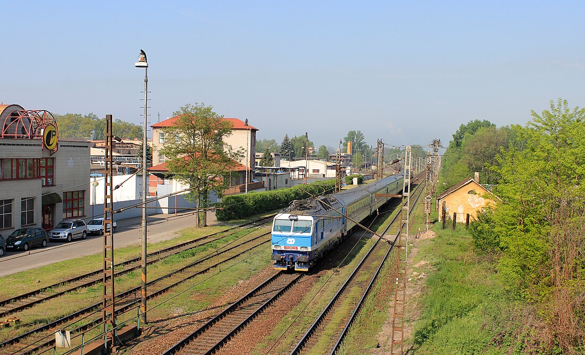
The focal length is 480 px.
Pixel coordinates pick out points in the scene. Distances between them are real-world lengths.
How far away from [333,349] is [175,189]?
39.2 meters

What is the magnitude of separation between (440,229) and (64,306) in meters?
27.8

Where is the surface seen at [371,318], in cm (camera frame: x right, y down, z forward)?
(304, 545, 1844)

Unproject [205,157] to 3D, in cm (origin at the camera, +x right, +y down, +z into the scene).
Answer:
(-698, -161, 3819)

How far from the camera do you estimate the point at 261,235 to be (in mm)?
35938

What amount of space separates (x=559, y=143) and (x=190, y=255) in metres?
19.7

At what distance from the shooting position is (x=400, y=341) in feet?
50.1

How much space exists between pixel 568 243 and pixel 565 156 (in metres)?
3.55

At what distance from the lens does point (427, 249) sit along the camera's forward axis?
2984 centimetres

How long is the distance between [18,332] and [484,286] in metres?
17.3

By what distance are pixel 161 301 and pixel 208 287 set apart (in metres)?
2.67

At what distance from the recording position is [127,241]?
106ft

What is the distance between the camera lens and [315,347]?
1557 cm

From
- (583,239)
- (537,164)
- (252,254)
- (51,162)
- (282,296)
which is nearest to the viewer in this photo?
(583,239)

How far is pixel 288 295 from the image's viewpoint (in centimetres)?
2081

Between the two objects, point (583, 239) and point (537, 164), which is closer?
point (583, 239)

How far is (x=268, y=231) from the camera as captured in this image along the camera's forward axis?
1538 inches

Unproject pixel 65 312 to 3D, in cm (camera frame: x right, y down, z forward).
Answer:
(-838, 499, 1769)

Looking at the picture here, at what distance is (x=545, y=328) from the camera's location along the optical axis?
1391cm

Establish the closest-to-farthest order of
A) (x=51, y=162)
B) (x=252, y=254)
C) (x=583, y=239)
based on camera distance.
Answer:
1. (x=583, y=239)
2. (x=252, y=254)
3. (x=51, y=162)

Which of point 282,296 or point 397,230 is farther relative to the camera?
point 397,230

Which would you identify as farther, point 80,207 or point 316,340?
point 80,207

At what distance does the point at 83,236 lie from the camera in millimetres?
33156
